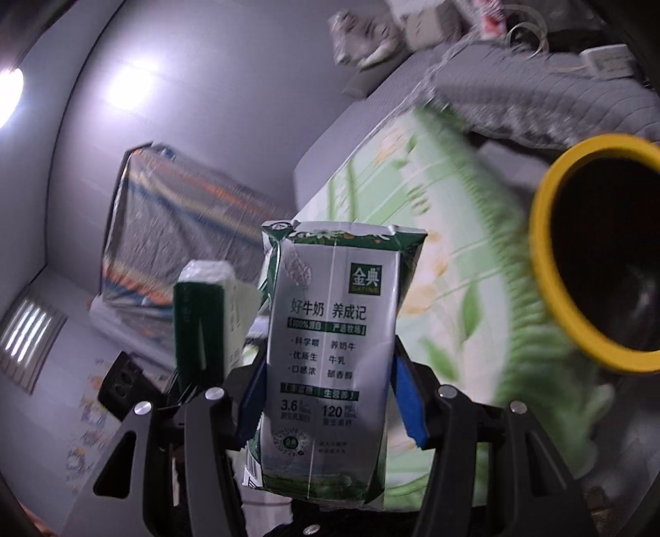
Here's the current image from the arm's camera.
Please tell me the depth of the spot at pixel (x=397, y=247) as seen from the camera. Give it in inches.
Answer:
About 4.5 in.
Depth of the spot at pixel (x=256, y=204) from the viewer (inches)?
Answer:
64.3 in from the camera.
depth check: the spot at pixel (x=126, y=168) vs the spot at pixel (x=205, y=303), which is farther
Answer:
The spot at pixel (x=126, y=168) is the farther one.
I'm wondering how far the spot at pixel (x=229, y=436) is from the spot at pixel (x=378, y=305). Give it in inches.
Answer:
Roughly 3.1 in.
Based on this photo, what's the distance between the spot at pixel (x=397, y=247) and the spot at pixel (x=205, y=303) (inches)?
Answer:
6.3 in
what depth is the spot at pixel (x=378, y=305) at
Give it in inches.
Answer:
4.2 in, roughly.
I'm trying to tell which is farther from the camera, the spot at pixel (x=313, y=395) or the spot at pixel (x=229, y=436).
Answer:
The farther one is the spot at pixel (x=313, y=395).
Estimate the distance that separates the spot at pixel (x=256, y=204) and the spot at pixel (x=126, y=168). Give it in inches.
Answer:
Roughly 39.9 in.
